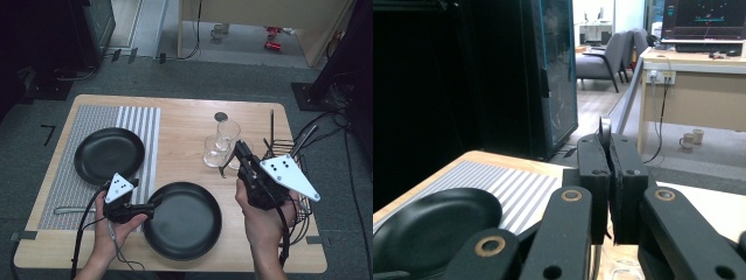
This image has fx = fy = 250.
Roughly how far is the spot at (479, 137) from the spot at (673, 92) in the actual scene (feet)?
=> 4 feet
Okay, the spot at (454, 222) versus the spot at (445, 168): which one's closer to the camera?
=> the spot at (454, 222)
the depth at the spot at (731, 125) (feet)?
=> 5 feet
